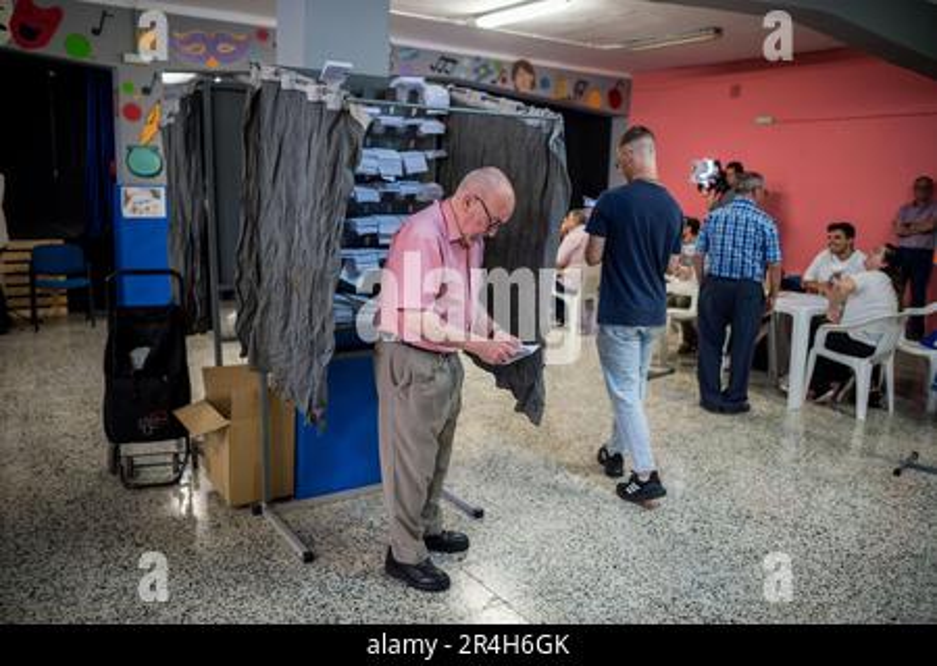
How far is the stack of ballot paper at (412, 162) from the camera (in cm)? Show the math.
Endpoints: (402, 162), (427, 162)
True size ≈ 10.8 cm
Size in the image = 427 − 402 = 25 px
Focal length ≈ 790 px
Depth = focal length × true size / size in the image = 790 × 10.8 / 25 = 341.3 cm
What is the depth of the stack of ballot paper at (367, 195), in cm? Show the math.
Endpoints: (351, 194), (380, 194)
True size ≈ 11.7 cm
Size in the image = 380 − 351 = 29 px
Depth = focal length × true size / size in the image = 790 × 11.7 / 29 = 318.7 cm
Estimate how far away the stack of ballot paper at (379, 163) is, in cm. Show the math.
Endpoints: (356, 166), (403, 171)
True size ≈ 19.1 cm
Size in the image = √((403 − 356)² + (171 − 166)²) = 47 px
Depth = focal length × true size / size in the image = 790 × 19.1 / 47 = 321.0 cm
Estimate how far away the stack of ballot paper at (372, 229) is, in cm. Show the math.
Endpoints: (345, 223), (406, 219)
True size ≈ 25.5 cm
Size in the image = √((406 − 345)² + (223 − 219)²) = 61 px
Depth = focal length × true size / size in the image = 790 × 25.5 / 61 = 330.2 cm
